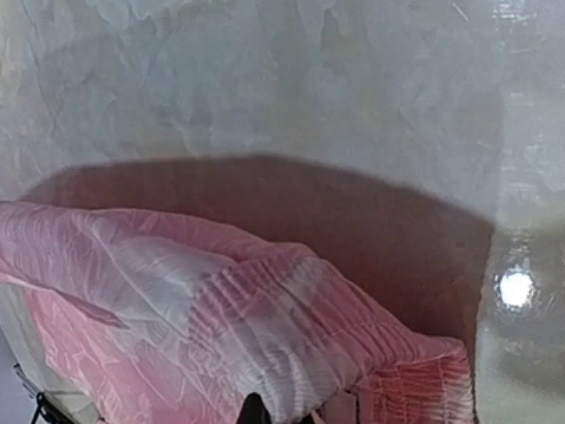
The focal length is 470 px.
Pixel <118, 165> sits 26.1 centimeters from the camera.
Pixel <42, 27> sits 26.1 centimeters from the camera.
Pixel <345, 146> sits 16.8 centimeters from the camera.
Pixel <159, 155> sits 23.4 centimeters from the camera.
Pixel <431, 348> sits 16.3 centimeters from the camera.
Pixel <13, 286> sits 52.5 centimeters from the camera.
